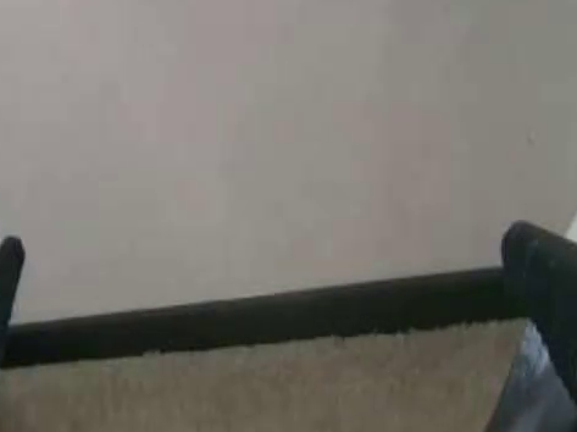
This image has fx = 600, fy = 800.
how far is the spot at (x=354, y=406) from the spot at (x=139, y=414) in real life Answer: roughly 24.7 cm
How far is the spot at (x=27, y=377) to the spot at (x=104, y=110)? Answer: roughly 31.1 cm
Tell me the distance from the camera to the spot at (x=354, y=406). Answer: roughly 65.4 cm
Say how far the spot at (x=4, y=82) is from the spot at (x=146, y=126). Answer: roughly 16.2 cm
